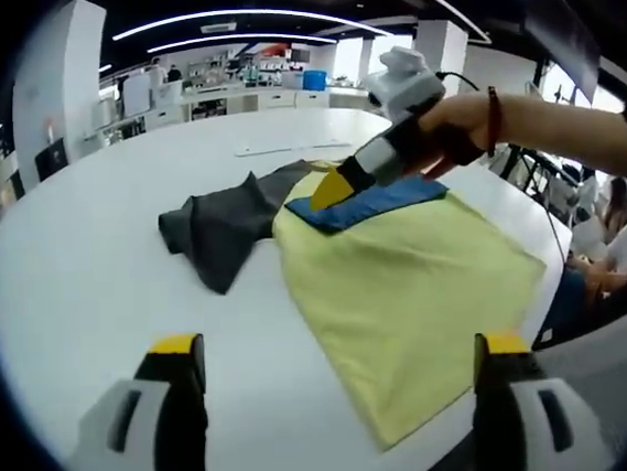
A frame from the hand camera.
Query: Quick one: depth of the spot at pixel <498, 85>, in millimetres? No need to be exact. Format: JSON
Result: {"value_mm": 2665}
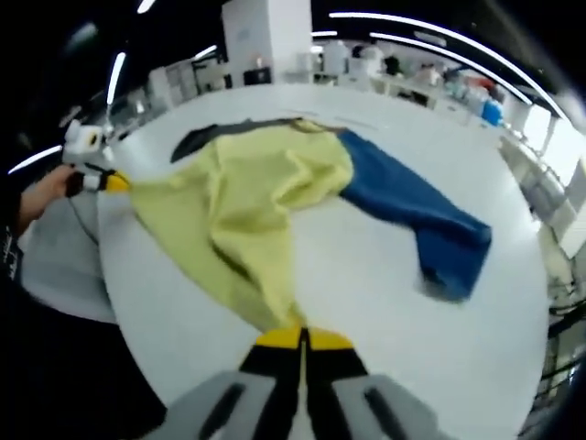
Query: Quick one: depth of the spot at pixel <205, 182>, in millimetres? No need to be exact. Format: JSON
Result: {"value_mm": 249}
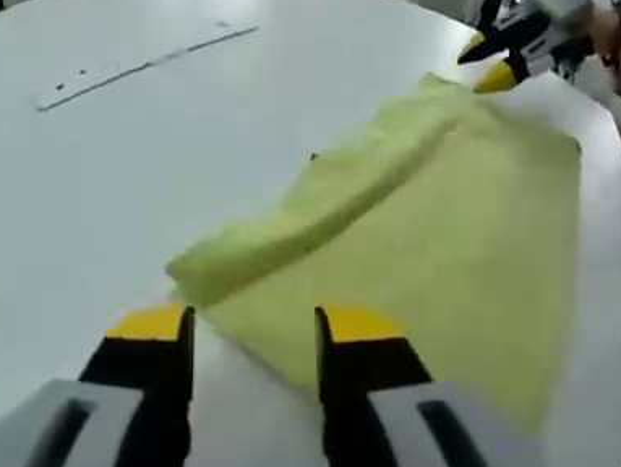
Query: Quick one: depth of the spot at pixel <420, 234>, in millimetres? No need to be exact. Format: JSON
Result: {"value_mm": 211}
